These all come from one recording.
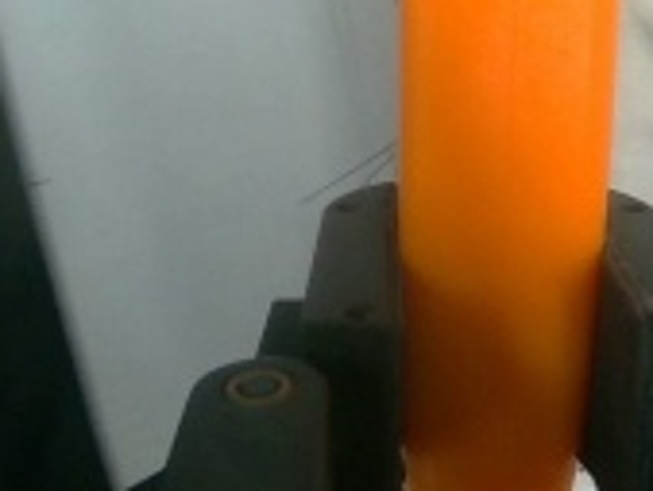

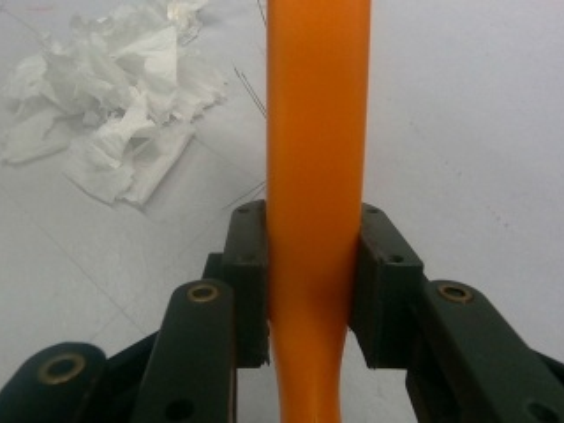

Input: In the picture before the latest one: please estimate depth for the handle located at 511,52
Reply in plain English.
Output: In camera coordinates, the handle located at 511,52 has a depth of 7.8 cm.
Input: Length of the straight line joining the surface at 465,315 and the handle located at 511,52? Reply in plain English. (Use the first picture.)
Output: The segment joining the surface at 465,315 and the handle located at 511,52 has a length of 2.7 cm.
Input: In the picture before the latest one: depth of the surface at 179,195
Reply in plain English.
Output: From where the picture was taken, the surface at 179,195 is about 16.8 cm away.
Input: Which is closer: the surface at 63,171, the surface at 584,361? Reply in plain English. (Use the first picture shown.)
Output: Between the surface at 584,361 and the surface at 63,171, the nearer to the camera turns out to be the surface at 584,361.
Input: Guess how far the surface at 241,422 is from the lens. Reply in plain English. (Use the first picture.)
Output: The surface at 241,422 appears at a camera distance of 6.8 cm.
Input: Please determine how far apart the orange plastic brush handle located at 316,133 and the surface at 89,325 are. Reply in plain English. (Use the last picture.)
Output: The direct distance between the orange plastic brush handle located at 316,133 and the surface at 89,325 works out to 14.0 cm.
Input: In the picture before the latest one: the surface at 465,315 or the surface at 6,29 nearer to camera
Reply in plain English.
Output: From the camera's viewpoint, the closer of the surface at 465,315 and the surface at 6,29 is the surface at 465,315.
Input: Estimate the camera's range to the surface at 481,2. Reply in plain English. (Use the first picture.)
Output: By my estimate, the surface at 481,2 is 7.7 cm from the camera.
